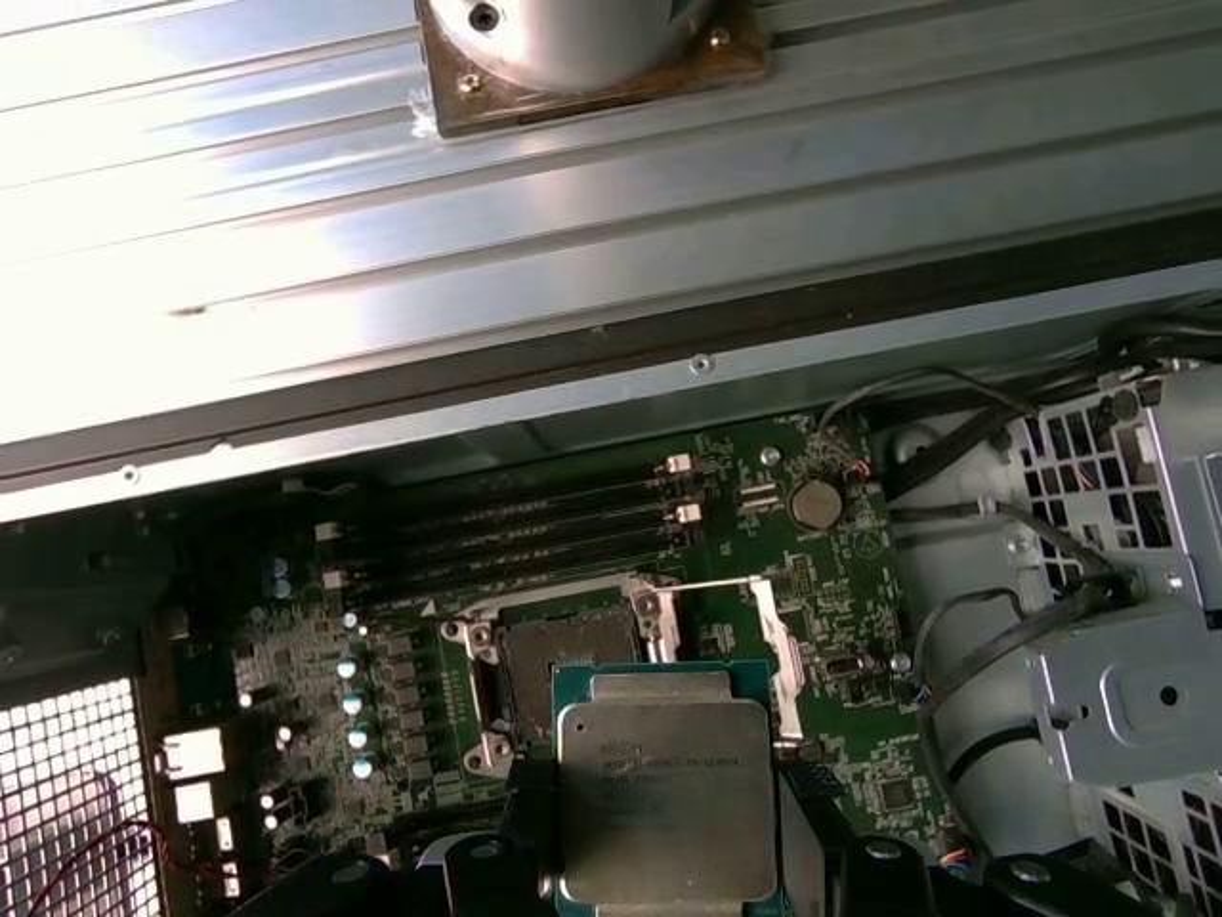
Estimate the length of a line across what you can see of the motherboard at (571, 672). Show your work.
Actual size ≈ 28.2 cm
Edge pixels: (241, 718), (907, 627)
Size in pixels = √((907 − 241)² + (718 − 627)²) = 672 px
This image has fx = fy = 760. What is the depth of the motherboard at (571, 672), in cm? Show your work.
Distance from the camera = focal length × actual size ÷ size in pixels = 760 × 28.2 ÷ 672 = 31.9 cm
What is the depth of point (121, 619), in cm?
26.3
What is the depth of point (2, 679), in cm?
22.8
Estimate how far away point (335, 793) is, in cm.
31.5
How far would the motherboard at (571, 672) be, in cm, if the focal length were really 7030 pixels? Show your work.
Distance from the camera = focal length × actual size ÷ size in pixels = 7030 × 28.2 ÷ 672 = 295.0 cm
